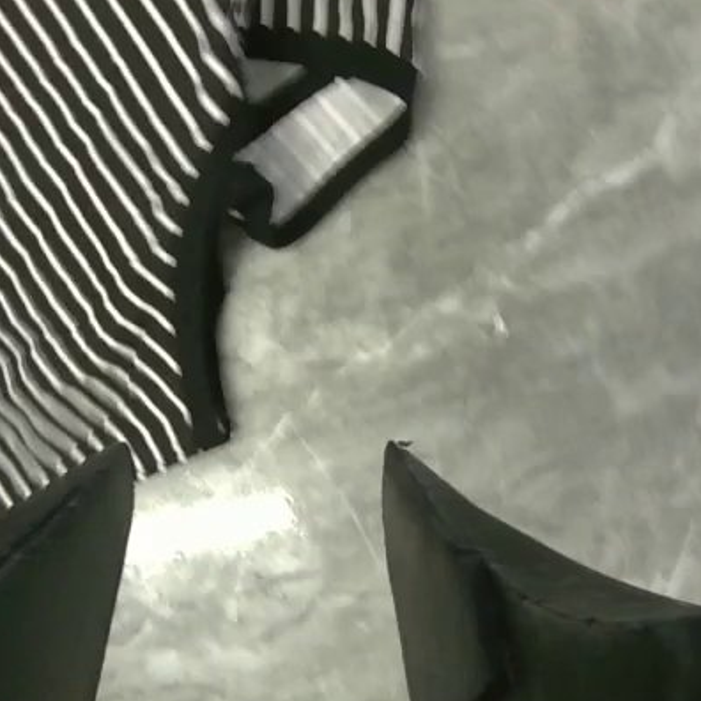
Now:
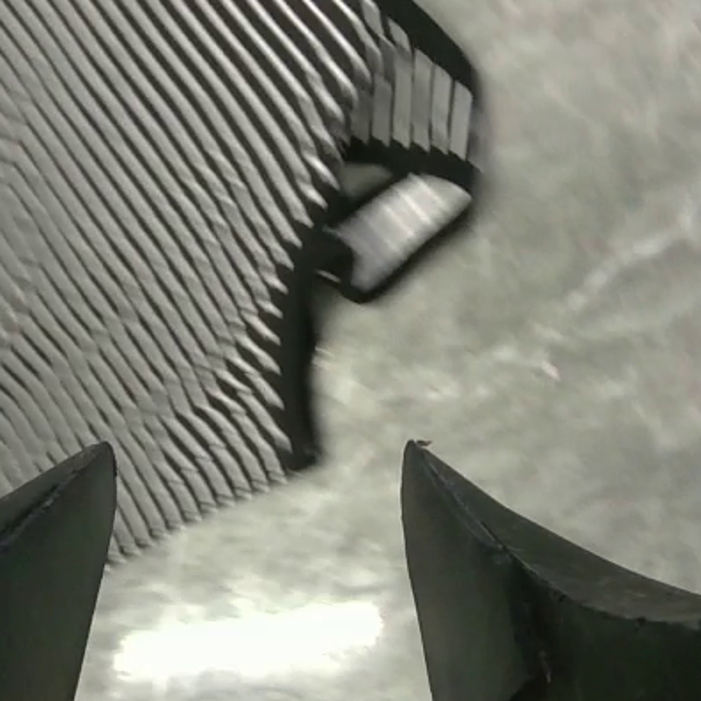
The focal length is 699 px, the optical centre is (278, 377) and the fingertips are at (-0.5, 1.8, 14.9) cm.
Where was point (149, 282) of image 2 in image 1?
out of view
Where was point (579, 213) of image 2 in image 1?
[539, 131]
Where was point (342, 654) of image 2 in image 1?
[263, 647]
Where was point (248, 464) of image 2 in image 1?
[140, 442]
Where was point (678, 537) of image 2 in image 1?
[634, 510]
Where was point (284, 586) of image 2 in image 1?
[195, 578]
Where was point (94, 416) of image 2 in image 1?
out of view
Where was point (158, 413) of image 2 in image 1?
[22, 384]
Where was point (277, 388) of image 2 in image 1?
[171, 352]
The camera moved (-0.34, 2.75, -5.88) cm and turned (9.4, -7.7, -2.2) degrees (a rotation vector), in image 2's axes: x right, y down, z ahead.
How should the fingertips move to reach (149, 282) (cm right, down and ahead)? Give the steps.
In image 1: out of view, so can't triangulate
Estimated depth ≈ 34.5 cm
Right of the camera = (x - centre x) * depth / focal length = (149 - 278) * 34.5 / 699 = -6.4 cm
Down from the camera = (y - centre y) * depth / focal length = (282 - 377) * 34.5 / 699 = -4.7 cm
Offset = (right, down, depth) - fingertips = (-6.4, -4.7, 34.5) - (-0.5, 1.8, 14.9) = (-5.9, -6.5, 19.6) cm
Would the fingertips close on that exact spot? no
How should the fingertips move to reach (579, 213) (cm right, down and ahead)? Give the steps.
In image 1: (539, 131)
Lens distortion: small
With the camera's turn undone = (539, 131) rotated by (-9.4, 7.7, 2.2) degrees = (646, 255)
Parallax in x = 646 - 579 = 67 px
Pixels from centre = 646 - 278 = 368 px
Depth = (focal length * move right - pixels from centre * move ahead) / parallax = (699 * (-0.34) - 368 * (-5.88)) / 67 = (-237.66 - (-2163.84)) / 67 = 1926.18 / 67 = 28.7 cm
Right of the camera ≈ 12.5 cm
Down from the camera ≈ -6.8 cm
Offset = (right, down, depth) - fingertips = (12.5, -6.8, 28.7) - (-0.5, 1.8, 14.9) = (13.0, -8.6, 13.8) cm
Would the fingertips close on that exact spot? no
